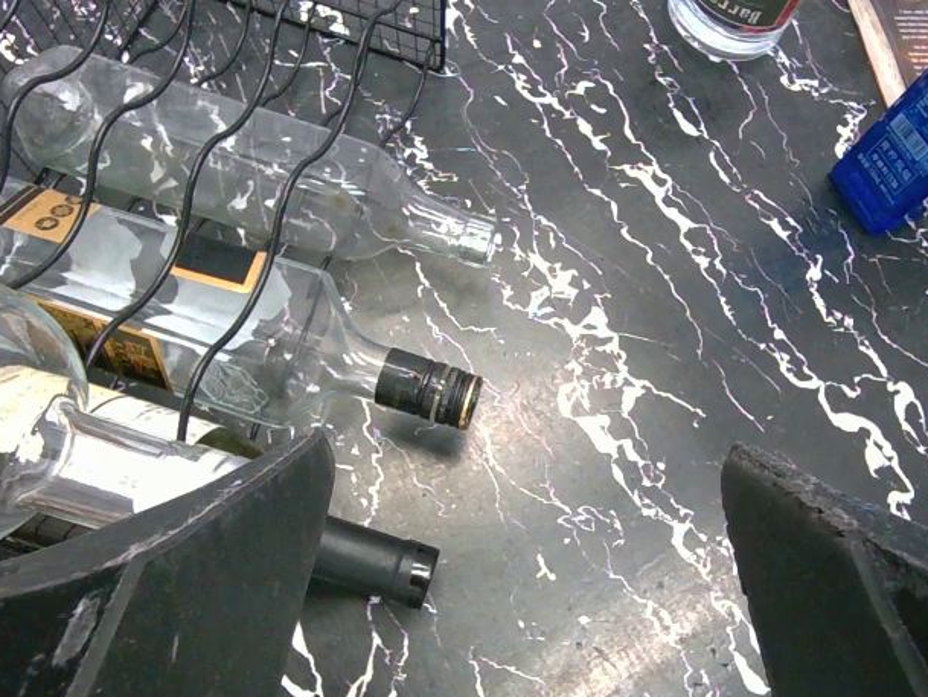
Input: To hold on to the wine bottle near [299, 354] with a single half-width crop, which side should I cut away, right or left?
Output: right
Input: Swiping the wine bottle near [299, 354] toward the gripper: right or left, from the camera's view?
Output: right
